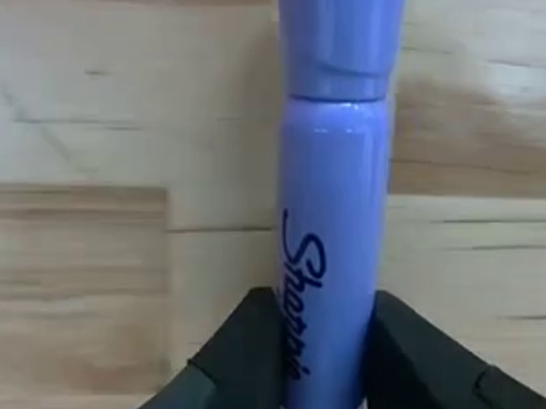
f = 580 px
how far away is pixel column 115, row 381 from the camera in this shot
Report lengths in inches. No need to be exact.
Around 5 in.
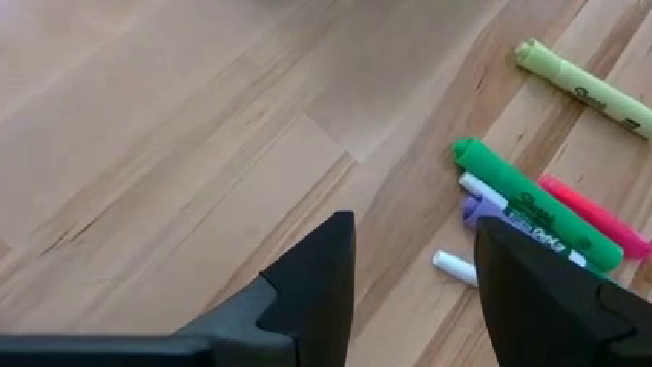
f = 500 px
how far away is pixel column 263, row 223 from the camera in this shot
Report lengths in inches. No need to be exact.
Around 10 in.
